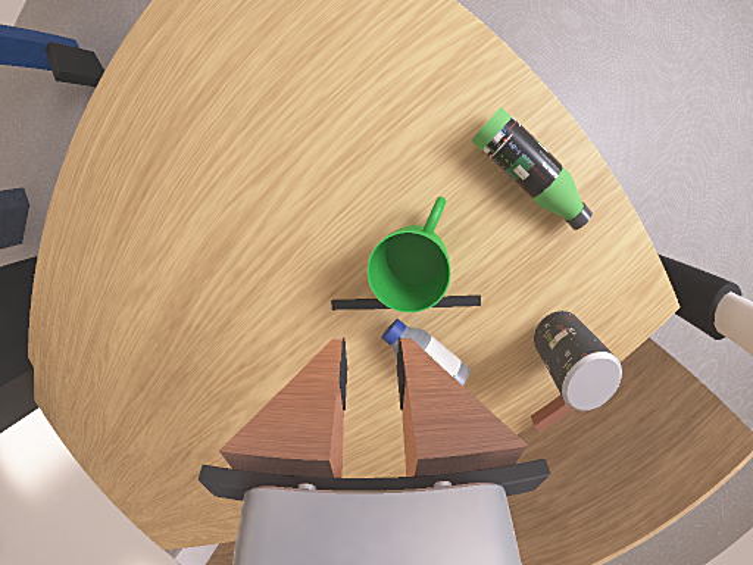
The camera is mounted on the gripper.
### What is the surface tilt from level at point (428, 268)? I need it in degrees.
1°.

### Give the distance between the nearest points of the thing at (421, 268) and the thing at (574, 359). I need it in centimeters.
13 cm.

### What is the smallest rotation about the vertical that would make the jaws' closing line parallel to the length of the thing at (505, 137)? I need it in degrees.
41°.

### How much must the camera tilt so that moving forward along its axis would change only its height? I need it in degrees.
18°.

